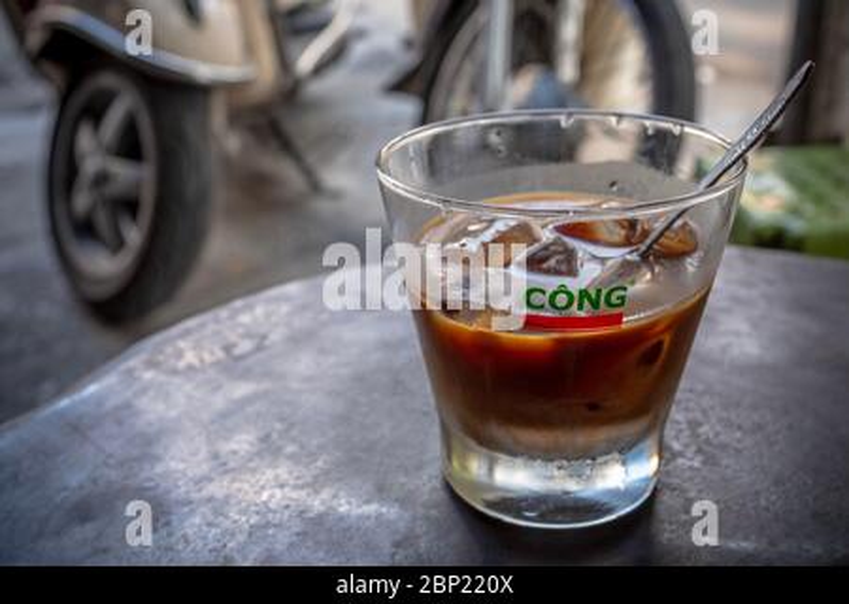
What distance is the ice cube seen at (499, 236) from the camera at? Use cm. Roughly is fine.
33 cm
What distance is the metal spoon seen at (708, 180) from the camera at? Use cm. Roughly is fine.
34 cm
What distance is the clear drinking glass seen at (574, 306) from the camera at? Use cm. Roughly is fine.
33 cm
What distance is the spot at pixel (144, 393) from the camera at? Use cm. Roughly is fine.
41 cm
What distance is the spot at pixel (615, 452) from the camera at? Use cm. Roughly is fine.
35 cm
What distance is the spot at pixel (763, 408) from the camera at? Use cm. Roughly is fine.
39 cm
